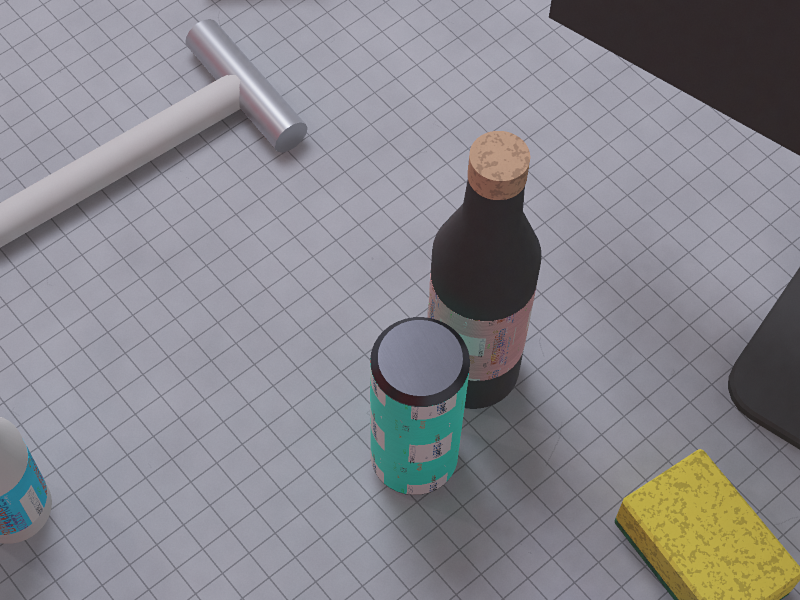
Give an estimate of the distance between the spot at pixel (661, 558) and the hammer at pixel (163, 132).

Around 16.8 inches

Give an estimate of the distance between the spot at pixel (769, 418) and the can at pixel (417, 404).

Around 10.0 inches

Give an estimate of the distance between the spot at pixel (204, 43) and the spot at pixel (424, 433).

Around 14.3 inches

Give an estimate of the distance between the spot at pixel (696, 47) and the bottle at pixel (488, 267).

Around 6.8 inches

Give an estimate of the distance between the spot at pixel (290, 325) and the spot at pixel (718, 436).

Around 10.9 inches

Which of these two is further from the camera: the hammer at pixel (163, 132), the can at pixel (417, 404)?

The hammer

